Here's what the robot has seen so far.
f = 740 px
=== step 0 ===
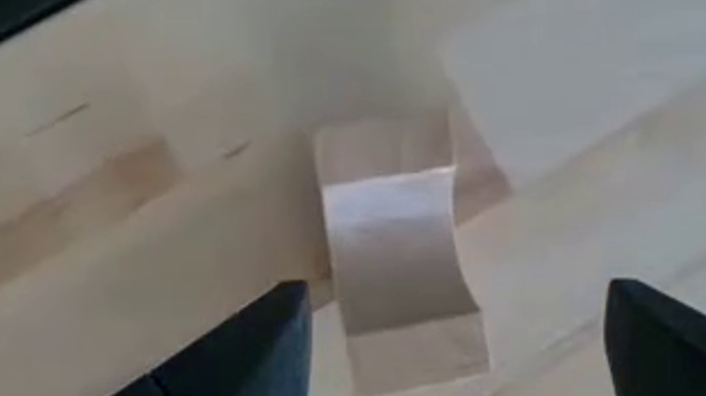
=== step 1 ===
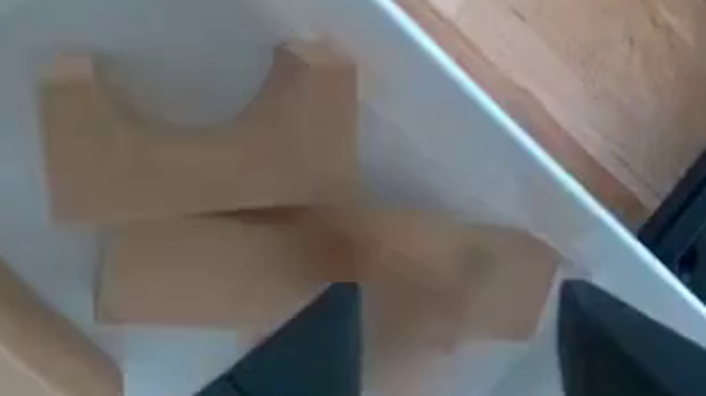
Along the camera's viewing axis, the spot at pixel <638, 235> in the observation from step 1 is 9 in out.
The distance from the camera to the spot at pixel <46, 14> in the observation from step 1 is 6 in.
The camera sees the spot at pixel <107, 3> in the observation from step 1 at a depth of 6 in.
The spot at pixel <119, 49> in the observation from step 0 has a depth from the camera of 7 in.
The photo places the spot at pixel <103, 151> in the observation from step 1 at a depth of 5 in.
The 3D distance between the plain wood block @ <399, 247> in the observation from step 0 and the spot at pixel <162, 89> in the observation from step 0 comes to 3 in.
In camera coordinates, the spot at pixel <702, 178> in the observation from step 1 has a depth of 9 in.
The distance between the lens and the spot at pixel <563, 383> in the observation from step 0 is 8 in.
